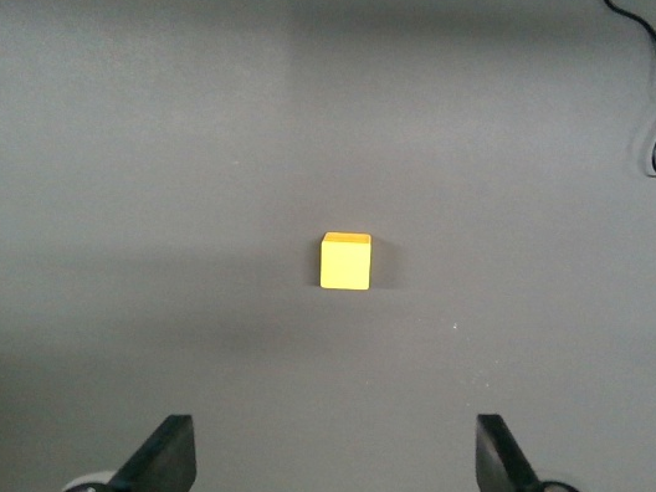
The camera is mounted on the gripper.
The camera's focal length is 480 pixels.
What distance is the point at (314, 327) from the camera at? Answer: 57.1 centimetres
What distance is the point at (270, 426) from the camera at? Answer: 60.4 centimetres
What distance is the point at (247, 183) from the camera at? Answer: 54.0 centimetres
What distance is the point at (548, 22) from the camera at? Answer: 48.3 centimetres
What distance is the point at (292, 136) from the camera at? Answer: 52.6 centimetres
